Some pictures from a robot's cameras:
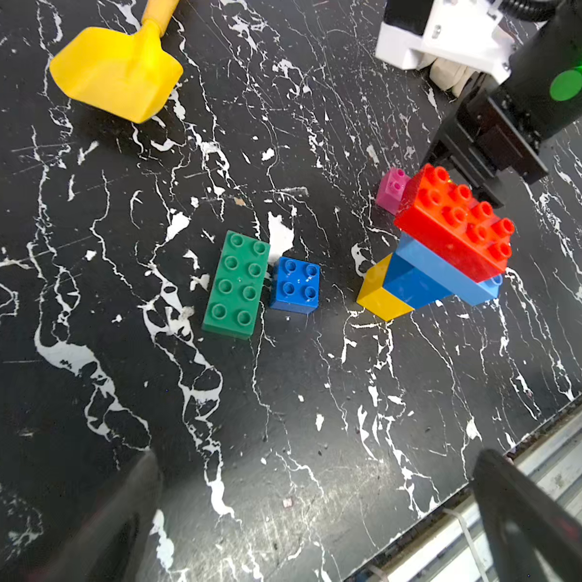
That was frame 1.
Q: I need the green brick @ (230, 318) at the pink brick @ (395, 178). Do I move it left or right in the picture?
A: Right
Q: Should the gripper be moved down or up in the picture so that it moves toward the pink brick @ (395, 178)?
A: Up
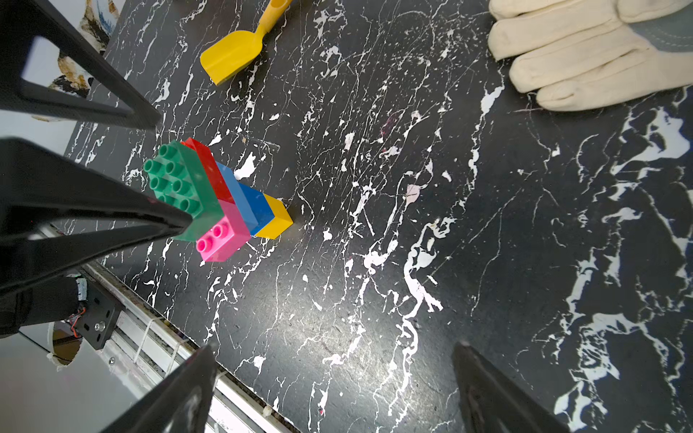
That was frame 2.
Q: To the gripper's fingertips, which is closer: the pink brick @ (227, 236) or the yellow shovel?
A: The pink brick
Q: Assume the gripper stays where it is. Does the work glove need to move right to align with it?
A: No
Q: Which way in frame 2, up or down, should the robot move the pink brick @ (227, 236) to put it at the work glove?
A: Up
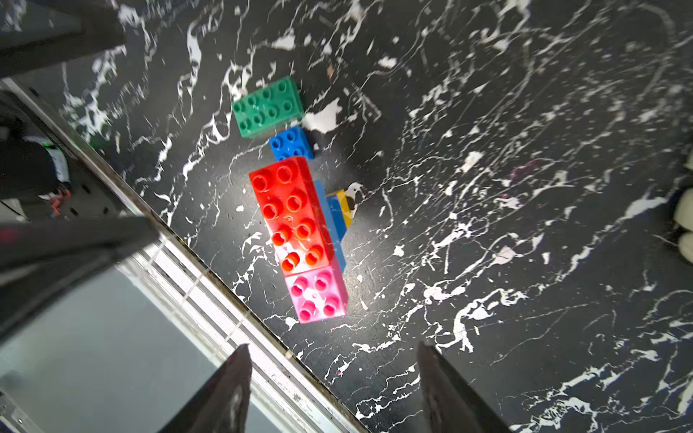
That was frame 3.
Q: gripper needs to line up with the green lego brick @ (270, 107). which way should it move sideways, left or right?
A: Left
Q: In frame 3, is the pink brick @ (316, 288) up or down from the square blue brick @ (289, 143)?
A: Down
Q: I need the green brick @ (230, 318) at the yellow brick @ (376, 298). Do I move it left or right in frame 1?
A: Right
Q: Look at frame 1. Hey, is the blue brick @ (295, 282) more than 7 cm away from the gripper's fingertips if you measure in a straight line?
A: Yes
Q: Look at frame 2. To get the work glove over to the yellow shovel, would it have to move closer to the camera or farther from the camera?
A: Farther
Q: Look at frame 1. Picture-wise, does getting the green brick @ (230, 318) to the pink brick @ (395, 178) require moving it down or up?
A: Up
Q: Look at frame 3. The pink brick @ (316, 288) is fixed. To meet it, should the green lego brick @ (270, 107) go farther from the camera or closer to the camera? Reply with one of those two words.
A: Closer
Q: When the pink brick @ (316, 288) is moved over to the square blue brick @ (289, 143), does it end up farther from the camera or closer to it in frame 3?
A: Farther
